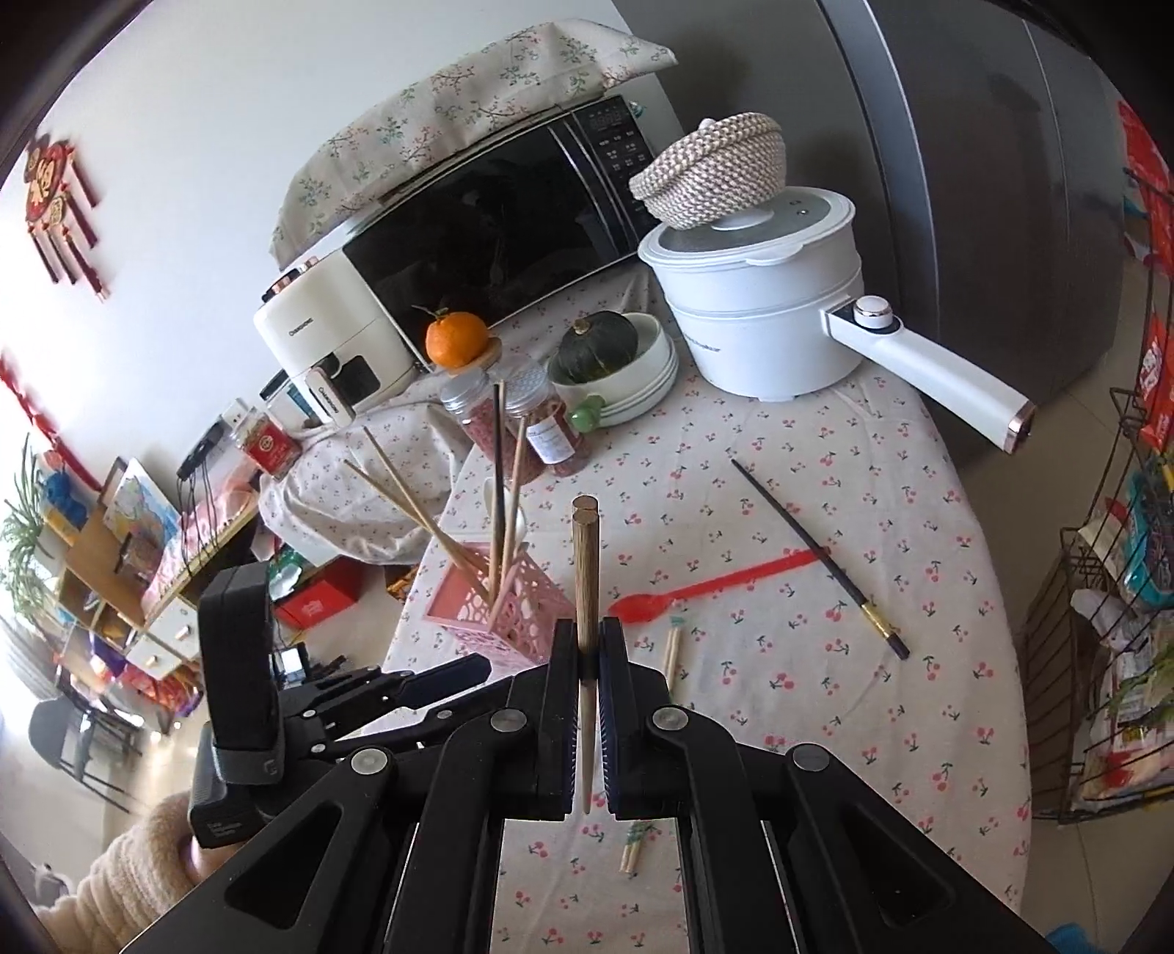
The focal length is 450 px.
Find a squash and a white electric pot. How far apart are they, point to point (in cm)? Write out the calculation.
Squash: at (601, 343), depth ~ 48.8 cm
White electric pot: at (764, 286), depth ~ 33.2 cm
Gap in the image plane ~ 13.7 cm
Depth gap = 48.8 - 33.2 = 15.6 cm
Total distance = sqrt(gap in the image plane**2 + depth gap**2) = sqrt(13.7**2 + 15.6**2) = 20.8 cm
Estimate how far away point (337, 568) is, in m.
1.06
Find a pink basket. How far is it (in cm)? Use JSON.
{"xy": [515, 634], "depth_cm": 32.5}
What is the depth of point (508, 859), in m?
0.27
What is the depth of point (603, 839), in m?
0.26
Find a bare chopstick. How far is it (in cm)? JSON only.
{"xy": [862, 601], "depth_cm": 27.9}
